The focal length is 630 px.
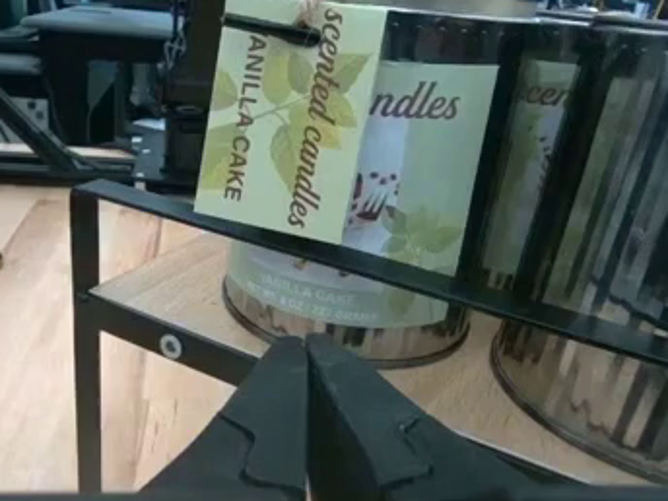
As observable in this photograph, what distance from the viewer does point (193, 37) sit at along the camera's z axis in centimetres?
61.8

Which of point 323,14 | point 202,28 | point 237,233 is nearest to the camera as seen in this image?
point 323,14

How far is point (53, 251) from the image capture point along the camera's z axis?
1.763ft

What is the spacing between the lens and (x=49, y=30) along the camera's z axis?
3.448 ft

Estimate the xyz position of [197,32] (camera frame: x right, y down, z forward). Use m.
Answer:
(-0.137, -0.217, 0.613)

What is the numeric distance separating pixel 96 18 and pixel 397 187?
121.4 cm

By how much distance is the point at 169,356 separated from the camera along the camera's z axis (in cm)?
17.7

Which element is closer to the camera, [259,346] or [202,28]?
[259,346]

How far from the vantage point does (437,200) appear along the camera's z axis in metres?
0.156

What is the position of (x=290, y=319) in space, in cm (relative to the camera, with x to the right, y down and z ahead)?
(-1.2, 1.8, 16.6)

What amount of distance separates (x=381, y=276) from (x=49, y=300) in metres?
0.392

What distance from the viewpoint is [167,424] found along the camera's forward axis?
0.353 meters

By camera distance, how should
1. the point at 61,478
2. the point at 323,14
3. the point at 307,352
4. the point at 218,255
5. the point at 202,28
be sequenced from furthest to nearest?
the point at 202,28
the point at 61,478
the point at 218,255
the point at 323,14
the point at 307,352

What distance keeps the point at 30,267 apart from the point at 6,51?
860 millimetres

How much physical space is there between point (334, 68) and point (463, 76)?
1.16 inches

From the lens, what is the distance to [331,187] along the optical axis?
14.2 cm

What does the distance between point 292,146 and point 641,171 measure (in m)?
0.071

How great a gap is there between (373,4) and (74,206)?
97 mm

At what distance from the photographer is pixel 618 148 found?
0.455 feet

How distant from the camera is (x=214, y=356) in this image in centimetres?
17.0

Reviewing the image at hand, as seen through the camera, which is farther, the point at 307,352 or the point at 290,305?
the point at 290,305

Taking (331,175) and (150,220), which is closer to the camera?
(331,175)

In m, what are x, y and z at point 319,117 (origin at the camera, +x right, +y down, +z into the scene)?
(-0.004, -0.029, 0.139)
